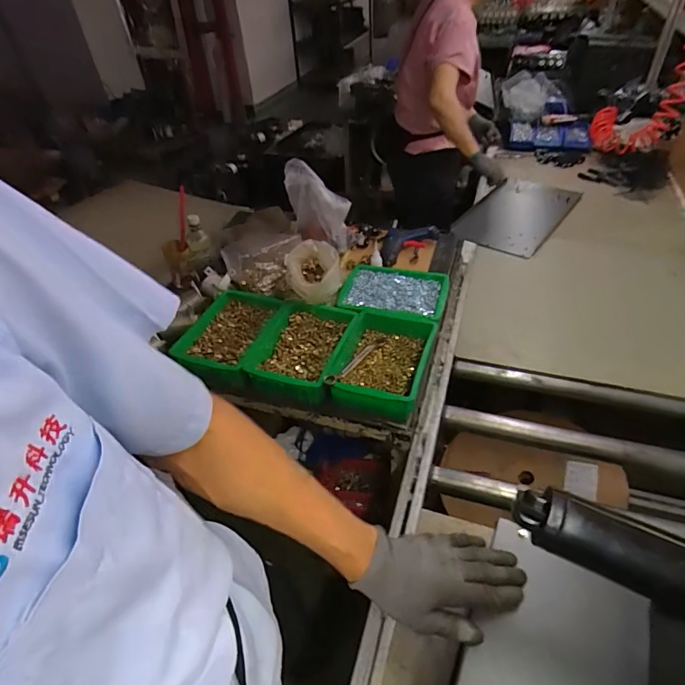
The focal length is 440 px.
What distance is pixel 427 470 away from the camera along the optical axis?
811 millimetres

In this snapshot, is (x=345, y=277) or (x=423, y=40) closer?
(x=345, y=277)

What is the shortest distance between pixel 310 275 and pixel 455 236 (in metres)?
0.551

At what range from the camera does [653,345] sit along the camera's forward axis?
0.923m

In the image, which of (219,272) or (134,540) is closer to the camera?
(134,540)

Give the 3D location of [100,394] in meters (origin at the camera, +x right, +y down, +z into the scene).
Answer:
(-0.132, 0.028, 0.241)

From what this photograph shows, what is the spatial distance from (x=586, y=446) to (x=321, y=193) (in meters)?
0.866

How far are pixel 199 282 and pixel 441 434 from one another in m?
0.758

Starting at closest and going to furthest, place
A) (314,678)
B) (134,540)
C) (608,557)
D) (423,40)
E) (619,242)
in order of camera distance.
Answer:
(134,540) < (608,557) < (314,678) < (619,242) < (423,40)

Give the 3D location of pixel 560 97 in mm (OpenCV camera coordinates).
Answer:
(1021, -1150, 2073)

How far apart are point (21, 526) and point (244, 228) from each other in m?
1.264

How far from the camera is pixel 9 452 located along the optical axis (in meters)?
0.176

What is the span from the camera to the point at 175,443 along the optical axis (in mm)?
326

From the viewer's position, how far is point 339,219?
1.239m

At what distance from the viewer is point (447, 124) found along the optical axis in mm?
1503

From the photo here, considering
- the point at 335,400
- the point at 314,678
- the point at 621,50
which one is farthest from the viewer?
the point at 621,50

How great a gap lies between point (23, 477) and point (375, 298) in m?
0.958

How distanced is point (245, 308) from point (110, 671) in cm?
92.1

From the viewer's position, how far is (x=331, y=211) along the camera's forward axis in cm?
121.4

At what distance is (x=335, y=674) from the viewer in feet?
3.399

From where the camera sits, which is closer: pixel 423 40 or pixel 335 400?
pixel 335 400

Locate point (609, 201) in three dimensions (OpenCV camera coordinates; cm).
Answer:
(93.9, -49.4, 155.2)

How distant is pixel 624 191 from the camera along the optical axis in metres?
1.601
